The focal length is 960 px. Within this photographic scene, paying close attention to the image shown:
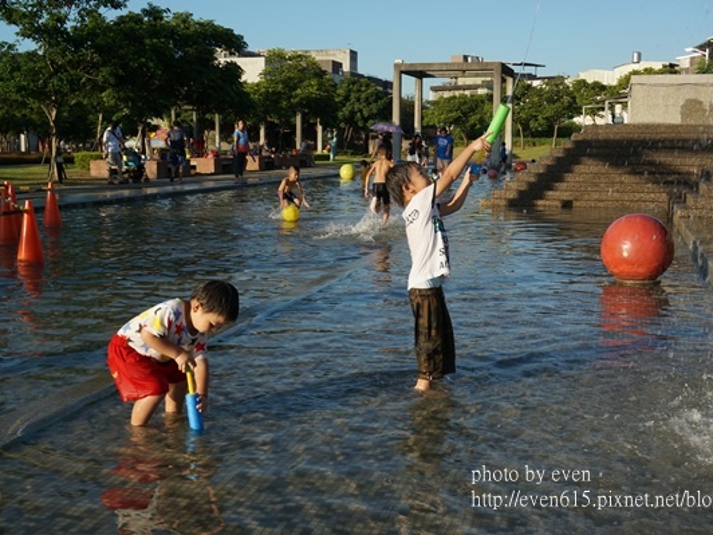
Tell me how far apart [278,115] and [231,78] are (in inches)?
1175

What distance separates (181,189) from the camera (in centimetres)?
2758

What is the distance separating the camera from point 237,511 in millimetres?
4142

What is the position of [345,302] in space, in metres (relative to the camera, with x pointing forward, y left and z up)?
(9.43, 0.11, -0.34)

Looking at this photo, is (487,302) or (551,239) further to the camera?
(551,239)

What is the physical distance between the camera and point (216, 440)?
5156 millimetres

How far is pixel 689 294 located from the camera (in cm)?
990

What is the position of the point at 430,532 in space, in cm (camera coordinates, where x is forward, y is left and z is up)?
(390, -30, -107)

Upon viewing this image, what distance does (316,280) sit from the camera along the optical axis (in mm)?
10895

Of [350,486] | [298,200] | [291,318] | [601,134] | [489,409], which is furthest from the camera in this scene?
[601,134]

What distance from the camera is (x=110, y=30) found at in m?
30.1

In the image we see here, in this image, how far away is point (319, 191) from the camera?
1219 inches

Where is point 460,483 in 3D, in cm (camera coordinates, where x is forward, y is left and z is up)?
(449, -48, -100)

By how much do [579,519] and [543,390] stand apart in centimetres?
211

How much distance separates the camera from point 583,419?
5.50m

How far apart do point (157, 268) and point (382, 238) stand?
4780 millimetres

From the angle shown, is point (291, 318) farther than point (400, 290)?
No

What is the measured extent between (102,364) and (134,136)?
56789 mm

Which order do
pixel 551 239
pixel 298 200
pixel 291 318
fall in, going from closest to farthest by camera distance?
1. pixel 291 318
2. pixel 551 239
3. pixel 298 200

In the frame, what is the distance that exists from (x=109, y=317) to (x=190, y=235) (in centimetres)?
755

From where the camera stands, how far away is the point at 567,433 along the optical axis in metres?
5.22

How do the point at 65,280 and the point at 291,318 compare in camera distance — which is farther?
the point at 65,280

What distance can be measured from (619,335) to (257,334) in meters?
2.96
